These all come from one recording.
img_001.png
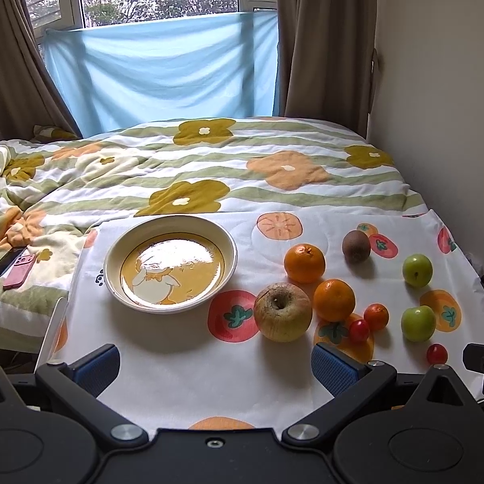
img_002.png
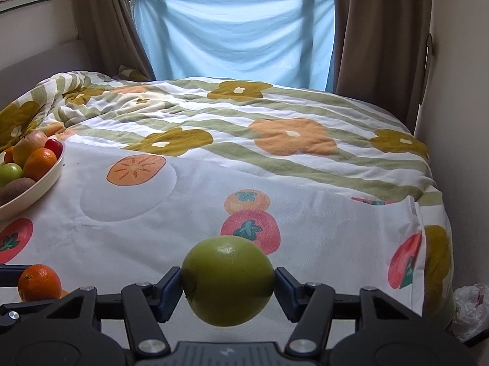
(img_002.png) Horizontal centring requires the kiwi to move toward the right.
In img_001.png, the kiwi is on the right.
